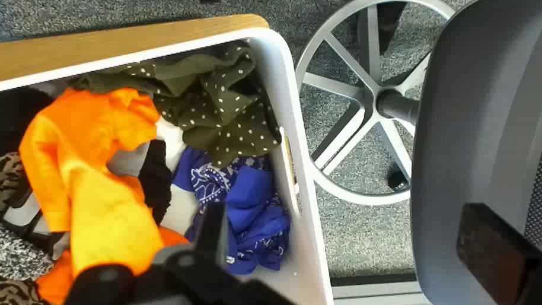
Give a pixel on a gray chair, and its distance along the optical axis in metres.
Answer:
(456, 149), 0.484 metres

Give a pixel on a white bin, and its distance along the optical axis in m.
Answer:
(296,279), 0.485 m

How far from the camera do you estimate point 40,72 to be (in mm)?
318

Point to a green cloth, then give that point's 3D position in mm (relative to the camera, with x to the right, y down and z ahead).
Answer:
(213,113), at (-54, -36, 407)

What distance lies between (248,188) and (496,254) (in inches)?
13.48

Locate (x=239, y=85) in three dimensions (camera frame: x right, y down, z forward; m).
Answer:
(-0.029, -0.060, 0.393)

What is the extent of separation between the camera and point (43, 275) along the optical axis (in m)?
0.452

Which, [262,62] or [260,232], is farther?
[260,232]

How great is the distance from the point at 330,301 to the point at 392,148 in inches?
31.11

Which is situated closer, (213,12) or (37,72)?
(37,72)

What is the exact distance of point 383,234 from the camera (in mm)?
1448

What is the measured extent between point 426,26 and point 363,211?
587 mm

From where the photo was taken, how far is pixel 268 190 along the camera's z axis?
0.478m

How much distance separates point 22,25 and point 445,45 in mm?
967

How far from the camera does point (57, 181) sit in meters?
0.370

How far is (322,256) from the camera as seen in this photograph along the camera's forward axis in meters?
0.402

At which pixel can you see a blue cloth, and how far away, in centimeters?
(249, 209), 47.0 centimeters

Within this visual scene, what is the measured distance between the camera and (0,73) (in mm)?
330

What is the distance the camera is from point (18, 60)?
368mm

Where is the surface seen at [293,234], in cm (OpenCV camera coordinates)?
(2.4, 8.8, 46.8)

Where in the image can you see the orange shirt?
(103, 203)

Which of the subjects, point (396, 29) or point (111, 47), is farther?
point (396, 29)
